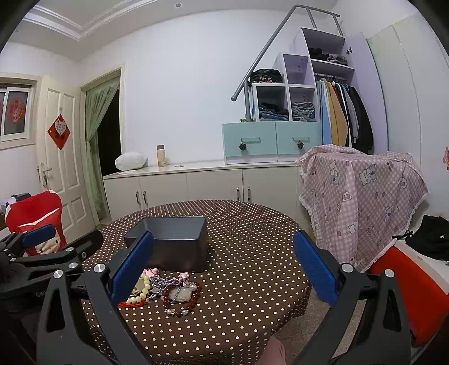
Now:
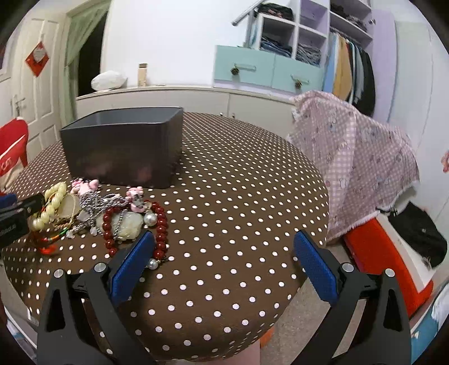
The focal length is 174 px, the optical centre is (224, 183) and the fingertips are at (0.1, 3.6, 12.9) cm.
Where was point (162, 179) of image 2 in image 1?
[200, 267]
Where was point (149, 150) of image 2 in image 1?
[190, 252]
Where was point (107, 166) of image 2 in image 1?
[161, 260]
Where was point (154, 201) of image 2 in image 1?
[196, 281]
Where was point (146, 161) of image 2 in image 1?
[188, 258]
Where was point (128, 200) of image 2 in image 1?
[180, 280]
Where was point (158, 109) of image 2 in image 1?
[190, 223]
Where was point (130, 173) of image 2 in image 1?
[178, 264]
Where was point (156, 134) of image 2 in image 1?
[193, 244]
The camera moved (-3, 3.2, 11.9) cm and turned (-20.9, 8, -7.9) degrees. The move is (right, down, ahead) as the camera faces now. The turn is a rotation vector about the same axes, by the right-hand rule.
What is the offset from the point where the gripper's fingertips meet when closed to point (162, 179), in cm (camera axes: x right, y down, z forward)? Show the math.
Match in image 1: (200, 267)
Lens distortion: too large to triangulate
Estimated depth ≈ 16.4 cm
Right of the camera ≈ -6.0 cm
Down from the camera ≈ -0.4 cm
Offset = (right, down, depth) - fingertips = (-6.0, -0.4, 16.4) - (0.1, 3.6, 12.9) = (-6.1, -4.0, 3.5) cm
Is that point where the fingertips would close? no
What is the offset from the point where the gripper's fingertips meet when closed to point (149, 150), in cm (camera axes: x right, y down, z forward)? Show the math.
Match in image 1: (190, 252)
Lens distortion: too large to triangulate
Estimated depth ≈ 14.6 cm
Right of the camera ≈ -6.7 cm
Down from the camera ≈ -3.0 cm
Offset = (right, down, depth) - fingertips = (-6.7, -3.0, 14.6) - (0.1, 3.6, 12.9) = (-6.8, -6.6, 1.7) cm
Is that point where the fingertips would close? no
